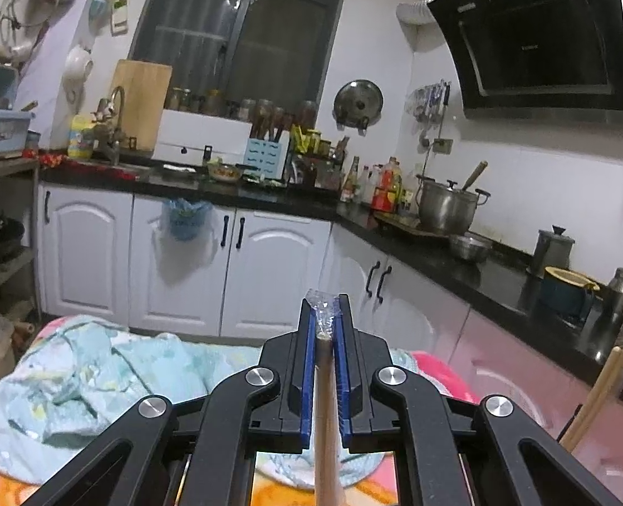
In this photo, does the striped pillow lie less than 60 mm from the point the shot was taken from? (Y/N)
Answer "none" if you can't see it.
none

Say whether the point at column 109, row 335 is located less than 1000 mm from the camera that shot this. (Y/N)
Y.

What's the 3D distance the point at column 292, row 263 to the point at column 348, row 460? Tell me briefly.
It's about 1098 mm.

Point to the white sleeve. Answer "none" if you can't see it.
none

